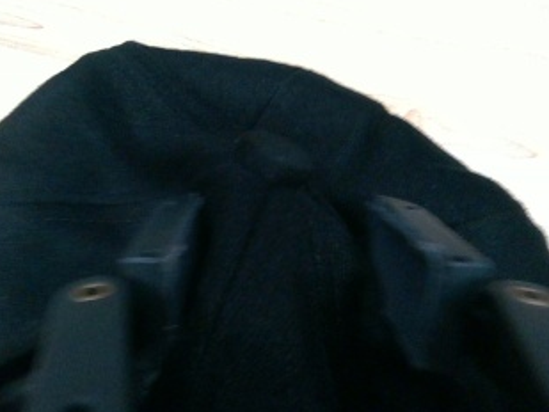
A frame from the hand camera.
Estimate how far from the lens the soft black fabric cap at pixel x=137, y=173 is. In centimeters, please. 14.5 centimeters
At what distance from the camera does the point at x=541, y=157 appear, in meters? 0.186 meters
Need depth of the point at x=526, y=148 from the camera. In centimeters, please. 18.8 centimeters
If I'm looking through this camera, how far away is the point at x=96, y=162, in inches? 5.8 inches
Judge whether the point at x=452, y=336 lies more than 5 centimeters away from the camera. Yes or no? yes
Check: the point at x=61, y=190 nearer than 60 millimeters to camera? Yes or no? no
